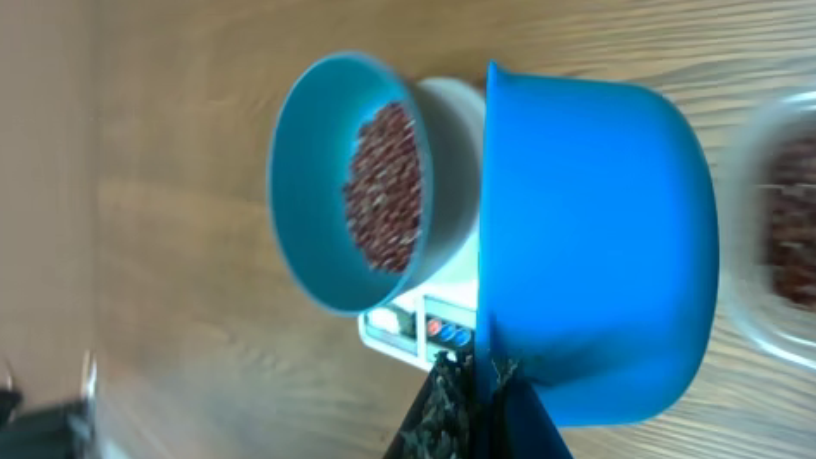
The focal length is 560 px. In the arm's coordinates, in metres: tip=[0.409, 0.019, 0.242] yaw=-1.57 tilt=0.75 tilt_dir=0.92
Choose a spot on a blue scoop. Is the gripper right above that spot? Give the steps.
Blue scoop: at (597, 261)
Where the gripper would land: (762, 261)
Gap right in the picture ≈ 0.011 m (as if seen from straight overhead; perspective puts the point's pixel left of the landing spot)
Gap up in the picture ≈ 0.022 m
Picture right, in the arm's axes = (cos(yaw), sin(yaw)) = (cos(-1.57), sin(-1.57)) = (0.001, -1.000)
Picture up, in the arm's axes = (-sin(yaw), cos(yaw)) = (1.000, 0.001)
Move = gap right × picture right + gap up × picture up = 0.011 × (0.001, -1.000) + 0.022 × (1.000, 0.001) = (0.022, -0.011) m
New position = tip + move = (0.409, 0.019) + (0.022, -0.011) = (0.431, 0.008) m
Length of the move = √(0.022² + (-0.011)²) = 0.025 m
Lined up (within 0.02 m)? 0.025 ≥ 0.02, so no
